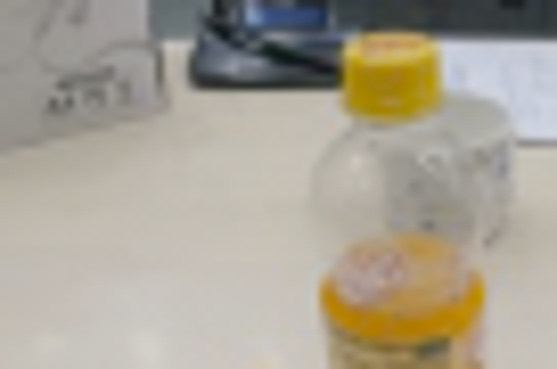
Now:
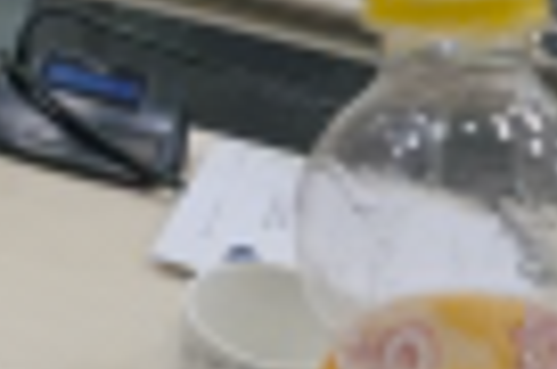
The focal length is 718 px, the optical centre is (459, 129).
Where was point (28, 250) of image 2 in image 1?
[258, 143]
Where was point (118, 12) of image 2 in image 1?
out of view
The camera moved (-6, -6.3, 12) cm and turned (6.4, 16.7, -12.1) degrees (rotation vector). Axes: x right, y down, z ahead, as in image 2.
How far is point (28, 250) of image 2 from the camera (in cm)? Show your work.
Same point in image 1: (258, 143)
Lens distortion: too large to triangulate
Estimated depth: about 42.7 cm
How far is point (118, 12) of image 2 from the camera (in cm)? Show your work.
Same point in image 1: out of view, so can't triangulate
Estimated depth: about 167.3 cm
